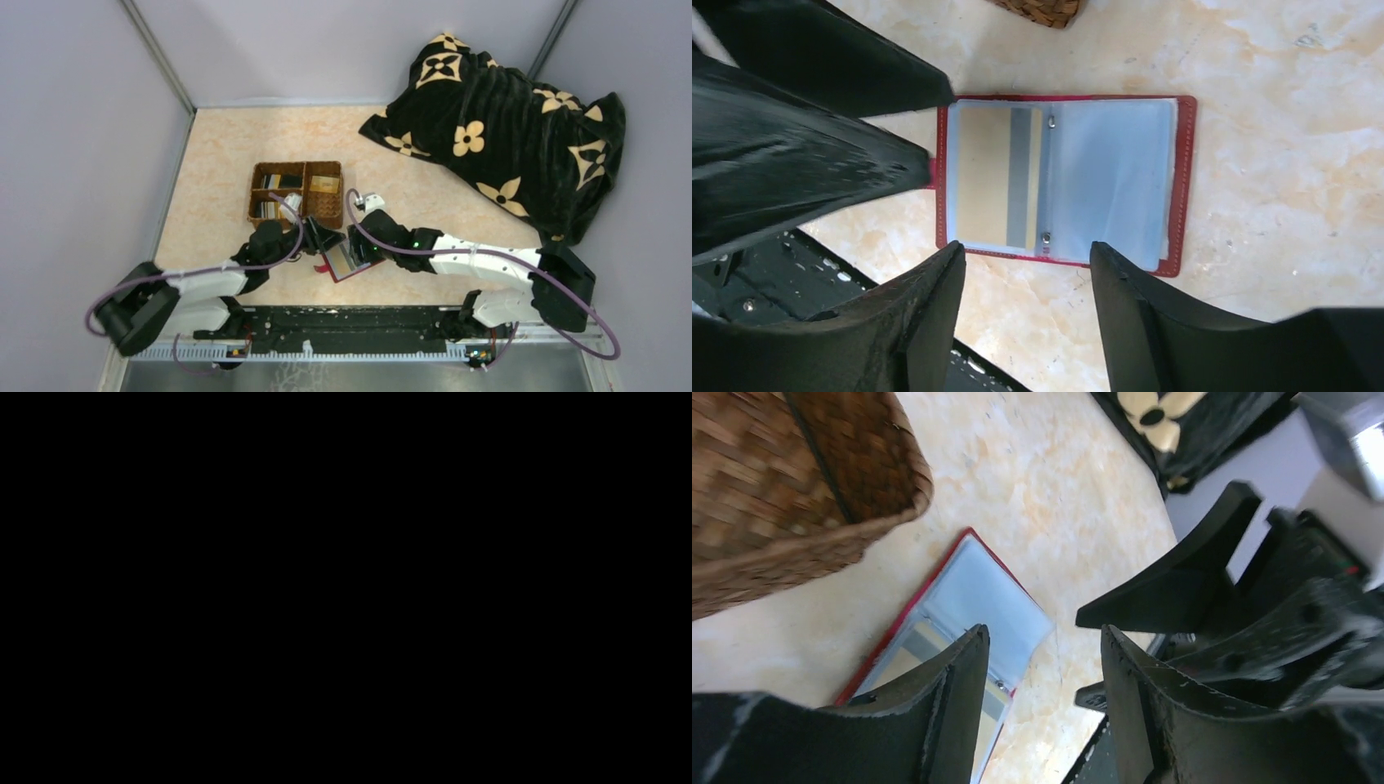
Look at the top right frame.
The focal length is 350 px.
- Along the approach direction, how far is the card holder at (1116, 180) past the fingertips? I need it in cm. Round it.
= 6
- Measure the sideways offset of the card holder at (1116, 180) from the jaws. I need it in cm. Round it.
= right 5
